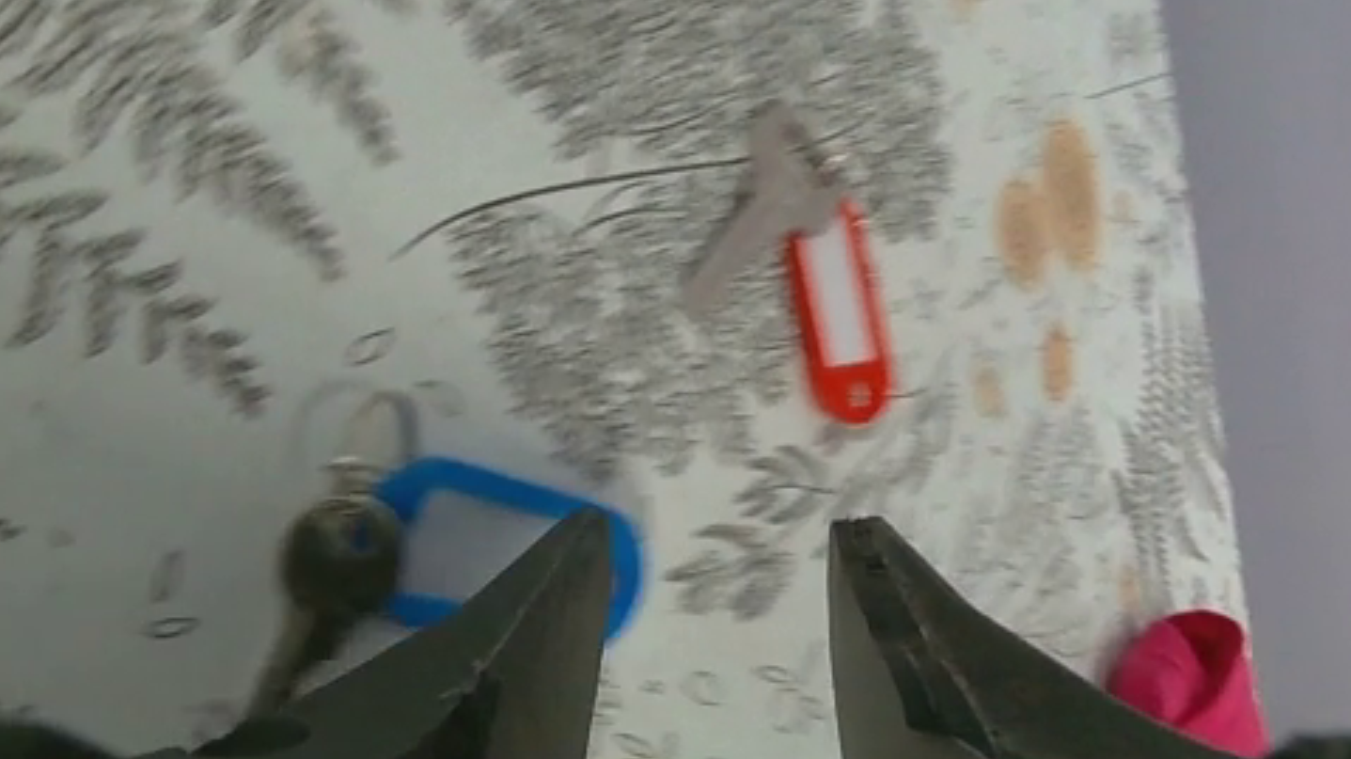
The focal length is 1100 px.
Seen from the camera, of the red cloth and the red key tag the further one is the red cloth.
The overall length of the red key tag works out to 38 mm.
